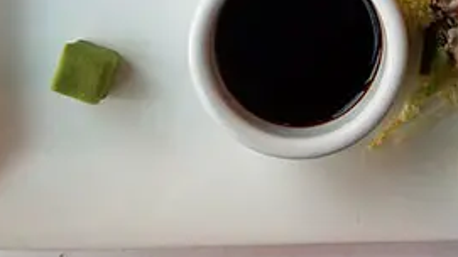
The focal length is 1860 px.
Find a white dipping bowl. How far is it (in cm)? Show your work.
Pixel: (325, 131)
Edge pixels: (198, 93), (404, 27)
Apparent size = √((404 − 198)² + (93 − 27)²) = 216 px
Actual size ≈ 6.7 cm
Distance = focal length × actual size ÷ apparent size = 1860 × 6.7 ÷ 216 = 57.7 cm
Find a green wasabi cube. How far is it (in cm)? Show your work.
Pixel: (85, 71)
Edge pixels: (51, 88), (119, 54)
Apparent size = √((119 − 51)² + (88 − 54)²) = 76 px
Actual size ≈ 2.4 cm
Distance = focal length × actual size ÷ apparent size = 1860 × 2.4 ÷ 76 = 58.7 cm
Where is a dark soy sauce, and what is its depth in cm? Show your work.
Pixel: (298, 43)
Edge pixels: (220, 76), (376, 10)
Apparent size = √((376 − 220)² + (76 − 10)²) = 169 px
Actual size ≈ 5.3 cm
Distance = focal length × actual size ÷ apparent size = 1860 × 5.3 ÷ 169 = 58.3 cm
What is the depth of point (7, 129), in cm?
60.7
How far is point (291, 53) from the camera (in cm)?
58.5
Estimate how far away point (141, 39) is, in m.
0.611
